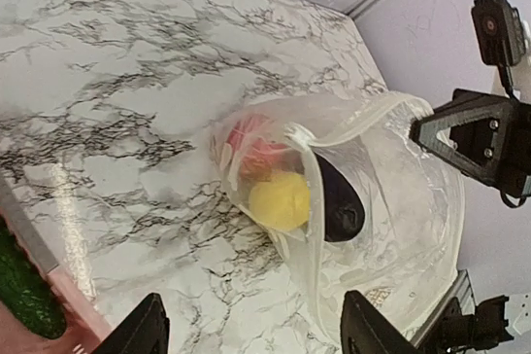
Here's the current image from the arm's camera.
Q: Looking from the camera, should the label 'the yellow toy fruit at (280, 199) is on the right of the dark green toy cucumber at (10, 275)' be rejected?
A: no
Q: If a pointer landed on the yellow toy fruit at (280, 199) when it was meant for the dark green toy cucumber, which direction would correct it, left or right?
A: left
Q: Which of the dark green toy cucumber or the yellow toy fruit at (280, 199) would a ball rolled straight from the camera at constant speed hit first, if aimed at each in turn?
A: the dark green toy cucumber
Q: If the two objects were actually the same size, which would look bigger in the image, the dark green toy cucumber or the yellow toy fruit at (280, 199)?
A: the dark green toy cucumber
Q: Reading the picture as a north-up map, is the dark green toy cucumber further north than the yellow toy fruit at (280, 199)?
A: no
